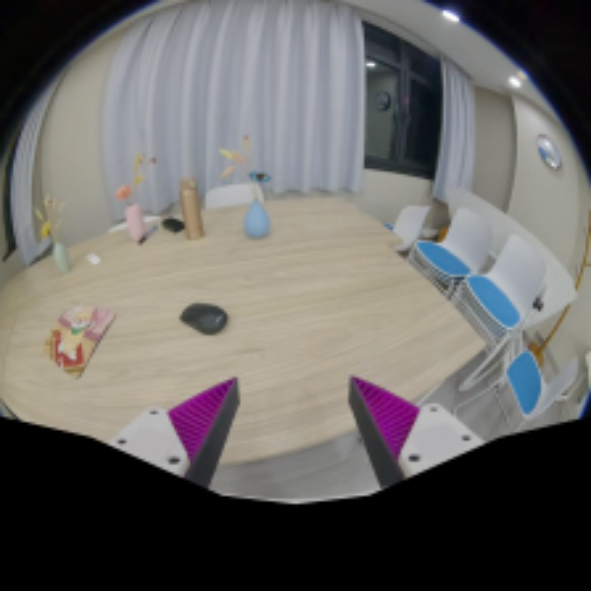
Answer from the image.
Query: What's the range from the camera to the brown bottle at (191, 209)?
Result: 26.0 in
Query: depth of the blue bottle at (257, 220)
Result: 27.0 in
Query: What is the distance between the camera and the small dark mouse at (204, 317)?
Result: 16.5 in
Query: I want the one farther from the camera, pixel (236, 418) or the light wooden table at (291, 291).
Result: The light wooden table at (291, 291)
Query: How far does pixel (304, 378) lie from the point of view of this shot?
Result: 14.5 in
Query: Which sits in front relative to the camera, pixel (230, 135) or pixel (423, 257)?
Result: Pixel (230, 135)
